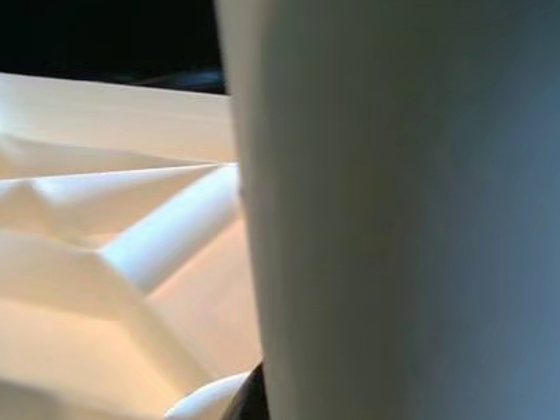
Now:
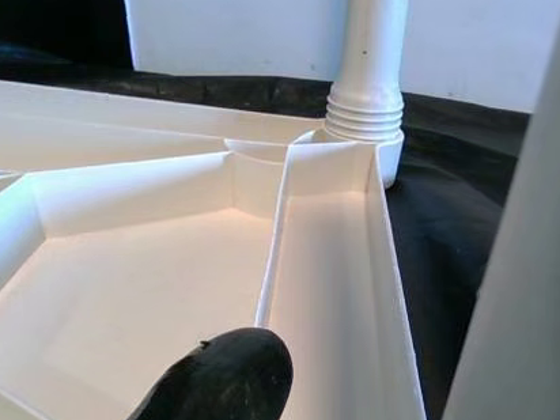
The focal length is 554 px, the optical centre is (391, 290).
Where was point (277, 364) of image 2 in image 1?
on the gripper
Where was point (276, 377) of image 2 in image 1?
on the gripper
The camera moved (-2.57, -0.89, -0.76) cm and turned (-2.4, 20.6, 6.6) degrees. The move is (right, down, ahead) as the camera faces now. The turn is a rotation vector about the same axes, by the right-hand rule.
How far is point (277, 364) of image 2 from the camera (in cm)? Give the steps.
In image 1: it moves with the camera, so can't triangulate
Depth by eye: about 10.2 cm
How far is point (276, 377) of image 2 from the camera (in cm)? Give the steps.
In image 1: it moves with the camera, so can't triangulate
Depth by eye: about 9.9 cm
